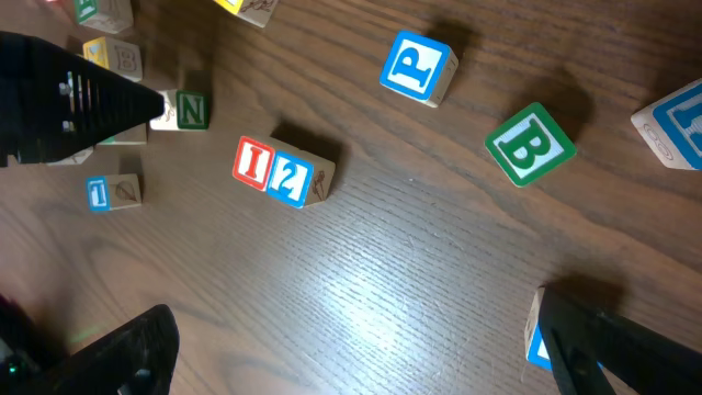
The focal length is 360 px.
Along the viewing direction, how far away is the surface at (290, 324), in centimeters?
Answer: around 27.6cm
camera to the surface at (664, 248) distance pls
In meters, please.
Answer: around 0.172m
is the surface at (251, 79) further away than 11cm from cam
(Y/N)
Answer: Y
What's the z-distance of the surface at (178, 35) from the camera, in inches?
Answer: around 11.4in
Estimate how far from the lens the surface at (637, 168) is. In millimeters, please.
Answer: around 173mm
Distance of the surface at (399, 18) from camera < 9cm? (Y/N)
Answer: N
